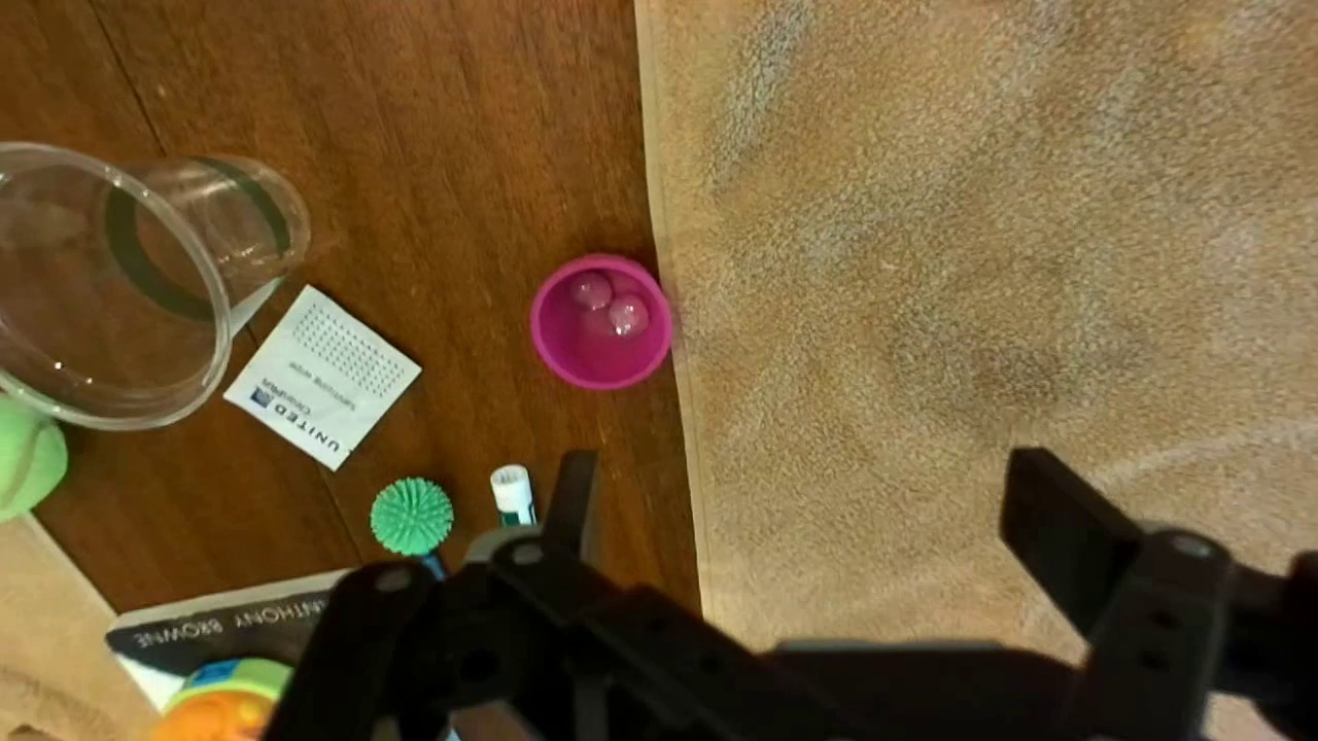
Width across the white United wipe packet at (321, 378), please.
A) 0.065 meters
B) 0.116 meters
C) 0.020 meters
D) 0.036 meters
A
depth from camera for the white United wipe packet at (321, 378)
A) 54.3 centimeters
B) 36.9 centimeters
B
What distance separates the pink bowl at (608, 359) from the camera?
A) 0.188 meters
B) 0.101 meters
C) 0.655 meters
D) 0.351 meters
D
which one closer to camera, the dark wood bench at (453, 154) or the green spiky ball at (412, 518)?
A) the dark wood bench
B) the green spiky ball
A
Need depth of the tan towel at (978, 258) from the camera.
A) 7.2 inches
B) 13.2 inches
B
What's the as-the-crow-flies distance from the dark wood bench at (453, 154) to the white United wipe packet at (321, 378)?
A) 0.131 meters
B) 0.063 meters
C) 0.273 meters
A
